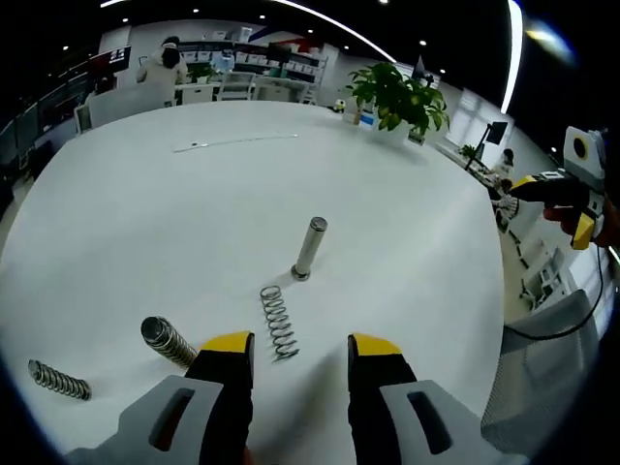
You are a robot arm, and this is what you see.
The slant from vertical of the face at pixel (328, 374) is 90°.
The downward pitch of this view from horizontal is 40°.
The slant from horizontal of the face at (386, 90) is 85°.
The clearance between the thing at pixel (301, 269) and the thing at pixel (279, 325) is 19 mm.
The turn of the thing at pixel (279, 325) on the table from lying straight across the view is 71°.
